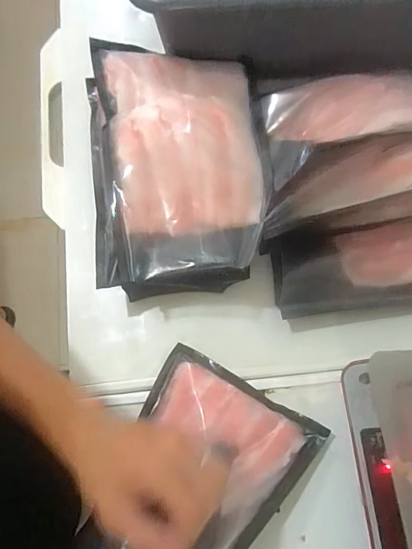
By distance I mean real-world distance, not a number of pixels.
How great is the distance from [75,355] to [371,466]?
35.8 centimetres

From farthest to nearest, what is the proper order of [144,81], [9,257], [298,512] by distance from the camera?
[9,257] → [144,81] → [298,512]

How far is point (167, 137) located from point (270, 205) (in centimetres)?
13.2

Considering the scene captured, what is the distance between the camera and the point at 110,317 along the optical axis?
511 mm

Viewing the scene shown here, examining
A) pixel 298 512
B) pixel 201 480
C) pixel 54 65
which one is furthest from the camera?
pixel 54 65

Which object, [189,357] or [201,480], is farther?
[189,357]

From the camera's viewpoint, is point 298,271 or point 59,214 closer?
point 298,271

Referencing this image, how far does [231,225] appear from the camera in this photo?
455mm

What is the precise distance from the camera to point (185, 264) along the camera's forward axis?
451 mm

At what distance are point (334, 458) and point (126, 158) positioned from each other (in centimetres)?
40.2

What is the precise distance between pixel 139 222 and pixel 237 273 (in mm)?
121

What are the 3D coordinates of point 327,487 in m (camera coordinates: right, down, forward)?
(0.134, 0.237, 0.426)

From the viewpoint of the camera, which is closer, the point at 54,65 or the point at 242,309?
the point at 242,309

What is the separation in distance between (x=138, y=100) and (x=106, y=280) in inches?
7.90

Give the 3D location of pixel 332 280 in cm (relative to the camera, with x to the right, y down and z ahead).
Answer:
(14.4, 0.8, 46.0)

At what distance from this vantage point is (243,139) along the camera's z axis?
485 mm

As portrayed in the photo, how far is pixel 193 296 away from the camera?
1.642 ft

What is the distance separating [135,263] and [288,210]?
17.4 centimetres

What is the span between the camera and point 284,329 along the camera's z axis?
482 millimetres

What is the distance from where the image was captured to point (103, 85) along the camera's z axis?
1.677 ft

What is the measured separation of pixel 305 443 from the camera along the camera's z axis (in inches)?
16.79

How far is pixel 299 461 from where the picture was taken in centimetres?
41.8

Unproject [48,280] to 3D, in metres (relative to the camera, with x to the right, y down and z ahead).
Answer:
(-0.611, 0.029, 1.623)
